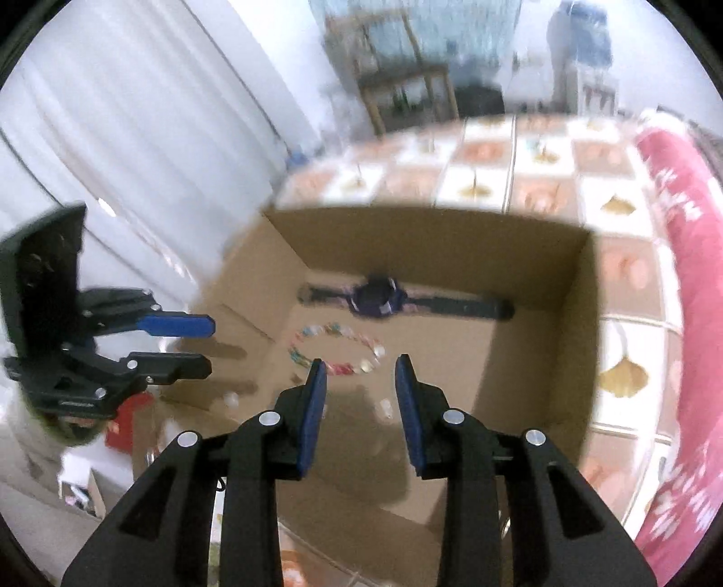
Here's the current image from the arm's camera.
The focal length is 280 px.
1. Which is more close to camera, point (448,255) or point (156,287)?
Point (448,255), it seems.
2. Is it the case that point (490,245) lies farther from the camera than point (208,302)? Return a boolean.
false
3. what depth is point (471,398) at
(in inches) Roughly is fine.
Estimated at 8 inches.
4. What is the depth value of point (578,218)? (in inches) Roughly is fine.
Depth: 9 inches.
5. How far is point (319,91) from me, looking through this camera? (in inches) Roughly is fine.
About 52 inches.
